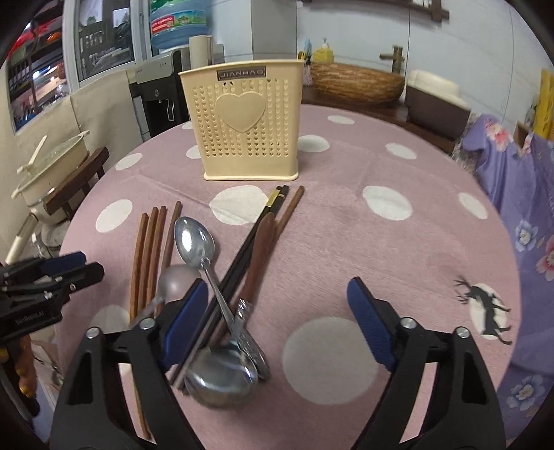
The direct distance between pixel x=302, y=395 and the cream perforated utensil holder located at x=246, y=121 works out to twenty-six centimetres.
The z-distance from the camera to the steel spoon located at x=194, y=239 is eighteen centimetres.
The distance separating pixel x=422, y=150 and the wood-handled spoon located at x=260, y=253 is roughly forty-four centimetres.
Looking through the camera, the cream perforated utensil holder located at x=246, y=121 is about twenty-two centimetres away.
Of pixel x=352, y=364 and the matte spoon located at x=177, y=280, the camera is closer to pixel x=352, y=364.
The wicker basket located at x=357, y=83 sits fifty-five centimetres from the camera.
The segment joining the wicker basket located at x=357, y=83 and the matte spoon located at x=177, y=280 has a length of seventy-three centimetres.
